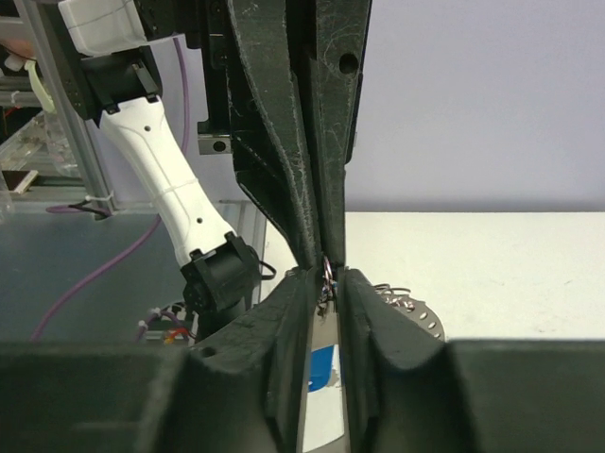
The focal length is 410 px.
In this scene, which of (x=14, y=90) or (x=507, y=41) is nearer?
(x=507, y=41)

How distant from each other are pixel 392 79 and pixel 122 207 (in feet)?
1.783

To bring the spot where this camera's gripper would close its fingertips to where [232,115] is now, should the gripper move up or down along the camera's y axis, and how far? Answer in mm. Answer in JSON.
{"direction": "up", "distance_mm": 66}

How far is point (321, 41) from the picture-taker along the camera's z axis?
148 millimetres

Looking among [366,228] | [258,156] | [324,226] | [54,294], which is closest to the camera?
[324,226]

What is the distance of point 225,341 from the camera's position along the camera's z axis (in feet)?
0.269

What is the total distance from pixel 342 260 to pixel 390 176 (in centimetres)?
64.8

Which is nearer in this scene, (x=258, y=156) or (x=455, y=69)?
(x=258, y=156)

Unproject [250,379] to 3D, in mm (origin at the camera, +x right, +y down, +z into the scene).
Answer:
(-8, 24, 65)

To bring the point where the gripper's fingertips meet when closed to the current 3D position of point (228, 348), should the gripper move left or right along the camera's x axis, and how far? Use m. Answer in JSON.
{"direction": "left", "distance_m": 0.022}

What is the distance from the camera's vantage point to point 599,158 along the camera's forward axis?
74.6 centimetres

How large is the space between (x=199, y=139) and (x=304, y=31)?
0.074 meters

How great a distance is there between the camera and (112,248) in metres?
0.712

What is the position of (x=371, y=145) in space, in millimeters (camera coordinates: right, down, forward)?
(124, -145, 729)

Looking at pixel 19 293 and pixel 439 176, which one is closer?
pixel 19 293

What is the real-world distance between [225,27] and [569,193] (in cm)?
86.6

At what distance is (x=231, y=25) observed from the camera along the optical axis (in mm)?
148

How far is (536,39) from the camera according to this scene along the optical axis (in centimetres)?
60.4

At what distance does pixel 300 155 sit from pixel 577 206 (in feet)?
2.923

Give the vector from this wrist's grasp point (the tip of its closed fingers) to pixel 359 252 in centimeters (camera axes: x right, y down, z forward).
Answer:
(9.2, 2.7, 56.2)

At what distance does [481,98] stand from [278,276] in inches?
17.74

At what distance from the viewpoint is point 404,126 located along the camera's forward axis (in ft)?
2.311

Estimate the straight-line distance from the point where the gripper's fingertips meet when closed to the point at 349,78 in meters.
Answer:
0.074

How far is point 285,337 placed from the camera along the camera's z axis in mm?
94

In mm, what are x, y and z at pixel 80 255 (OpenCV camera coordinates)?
(-363, 47, 698)

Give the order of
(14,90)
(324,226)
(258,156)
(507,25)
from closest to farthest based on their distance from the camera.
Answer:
(324,226), (258,156), (507,25), (14,90)

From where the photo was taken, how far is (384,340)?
0.264 feet
